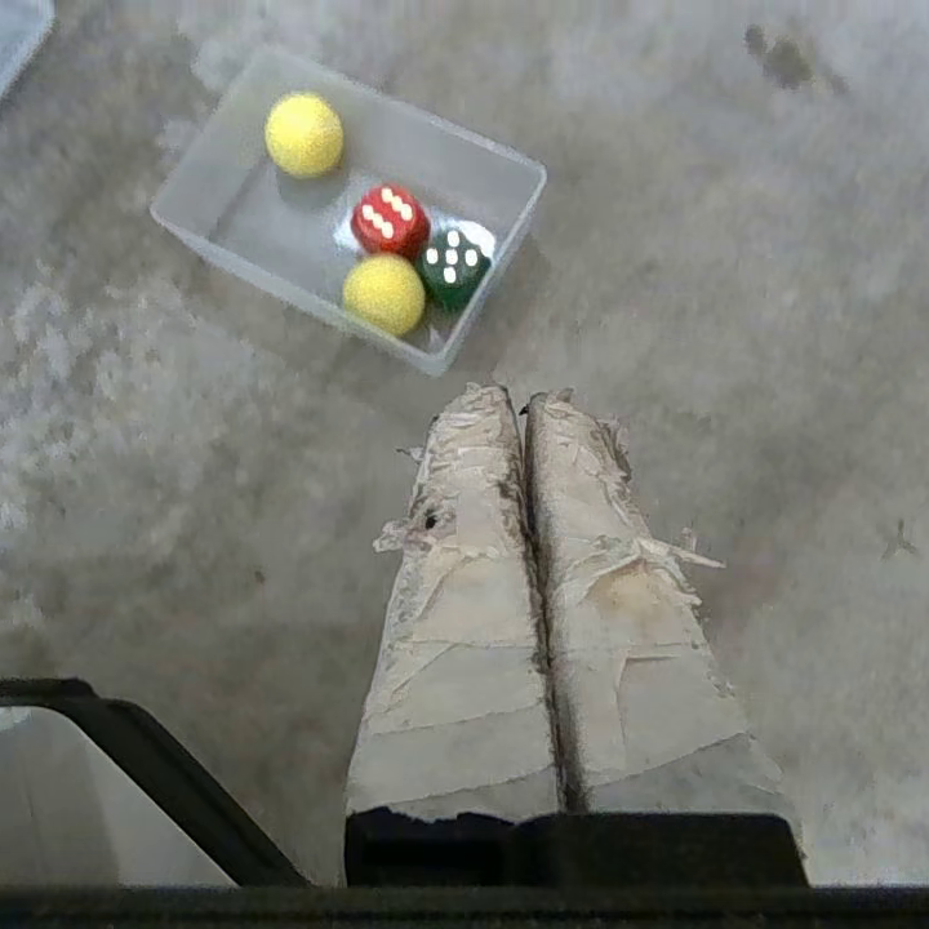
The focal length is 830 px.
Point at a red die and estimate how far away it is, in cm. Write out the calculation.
Position in the image: (389, 217)
Opposite edges: (353, 214), (428, 224)
Size in pixels = sqrt((428 - 353)^2 + (224 - 214)^2) = 76 px
True size: about 6.1 cm
Depth = focal length * true size / size in pixels = 830 * 6.1 / 76 = 66.6 cm
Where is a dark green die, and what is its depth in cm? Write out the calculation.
Position in the image: (452, 266)
Opposite edges: (428, 293), (472, 244)
Size in pixels = sqrt((472 - 428)^2 + (293 - 244)^2) = 66 px
True size: about 5.2 cm
Depth = focal length * true size / size in pixels = 830 * 5.2 / 66 = 65.4 cm
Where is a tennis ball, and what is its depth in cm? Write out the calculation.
Position in the image: (303, 124)
Opposite edges: (303, 93), (303, 178)
Size in pixels = 178 - 93 = 85 px
True size: about 6.7 cm
Depth = focal length * true size / size in pixels = 830 * 6.7 / 85 = 65.4 cm
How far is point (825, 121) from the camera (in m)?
0.712
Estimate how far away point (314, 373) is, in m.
0.690
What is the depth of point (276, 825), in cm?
61.4
